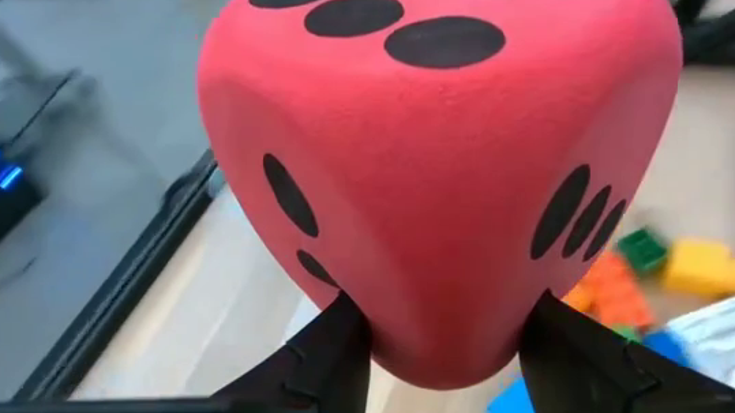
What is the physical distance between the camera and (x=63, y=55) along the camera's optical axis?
3212mm

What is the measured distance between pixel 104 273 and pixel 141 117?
3.300 feet

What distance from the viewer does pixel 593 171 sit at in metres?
0.066

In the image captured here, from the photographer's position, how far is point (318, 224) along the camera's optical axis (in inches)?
2.93

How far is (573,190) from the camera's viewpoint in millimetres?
64

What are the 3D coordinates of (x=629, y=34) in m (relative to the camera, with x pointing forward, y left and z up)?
(0.058, -0.036, 0.023)

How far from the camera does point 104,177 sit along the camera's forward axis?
2209 millimetres

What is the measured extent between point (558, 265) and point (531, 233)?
0.069 feet

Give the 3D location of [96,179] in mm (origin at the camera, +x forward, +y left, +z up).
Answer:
(2226, 1309, 130)

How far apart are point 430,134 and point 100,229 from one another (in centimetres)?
225.4

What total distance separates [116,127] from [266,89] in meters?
2.781

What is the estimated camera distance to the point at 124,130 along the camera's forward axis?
2433 mm

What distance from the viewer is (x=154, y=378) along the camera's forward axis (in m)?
0.418

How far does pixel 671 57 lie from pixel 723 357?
12.53 inches

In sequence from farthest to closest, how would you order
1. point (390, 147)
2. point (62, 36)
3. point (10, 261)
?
point (62, 36)
point (10, 261)
point (390, 147)

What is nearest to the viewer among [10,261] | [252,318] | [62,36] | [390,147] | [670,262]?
[390,147]

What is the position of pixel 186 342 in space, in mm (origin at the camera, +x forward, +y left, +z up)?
(432, 174, -132)

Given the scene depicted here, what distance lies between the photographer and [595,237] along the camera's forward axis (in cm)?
8.6

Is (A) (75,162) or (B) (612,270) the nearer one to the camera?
(B) (612,270)

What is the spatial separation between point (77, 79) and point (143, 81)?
57.4 cm

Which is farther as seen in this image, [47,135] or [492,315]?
[47,135]

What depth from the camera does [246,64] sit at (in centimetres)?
6.6
